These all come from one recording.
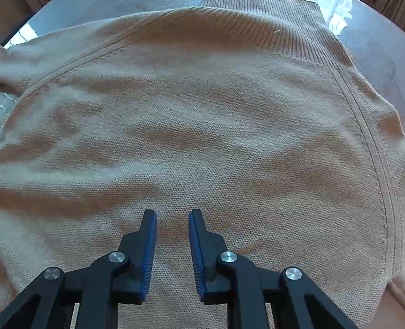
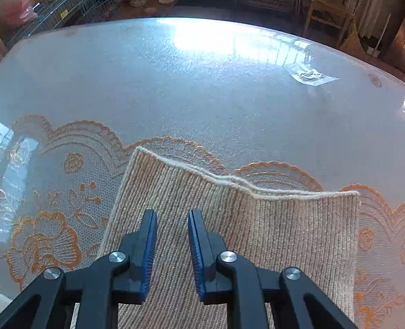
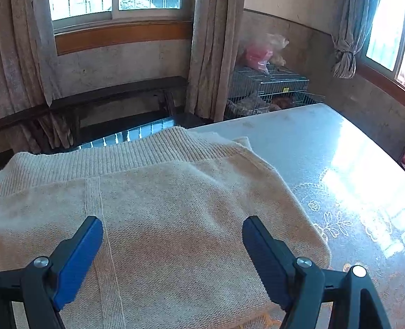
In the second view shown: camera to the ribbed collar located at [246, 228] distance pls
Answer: around 14.3 cm
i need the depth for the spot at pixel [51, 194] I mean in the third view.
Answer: around 17.1 cm
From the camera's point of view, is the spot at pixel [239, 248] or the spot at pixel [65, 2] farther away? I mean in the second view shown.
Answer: the spot at pixel [65, 2]
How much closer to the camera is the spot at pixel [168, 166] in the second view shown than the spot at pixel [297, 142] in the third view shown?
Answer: 32.0 cm
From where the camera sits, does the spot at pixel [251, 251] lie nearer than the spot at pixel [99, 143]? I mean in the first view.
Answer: yes
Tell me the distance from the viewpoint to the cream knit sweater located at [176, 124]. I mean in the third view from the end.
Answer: around 18.0 cm
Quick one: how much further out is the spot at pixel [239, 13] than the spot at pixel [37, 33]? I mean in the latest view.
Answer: around 36.3 cm
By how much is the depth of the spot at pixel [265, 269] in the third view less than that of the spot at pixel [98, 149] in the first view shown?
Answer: 8.8 cm
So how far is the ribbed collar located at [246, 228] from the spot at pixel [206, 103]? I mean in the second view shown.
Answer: around 12.2 cm
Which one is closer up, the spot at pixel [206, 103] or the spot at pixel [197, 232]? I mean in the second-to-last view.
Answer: the spot at pixel [197, 232]
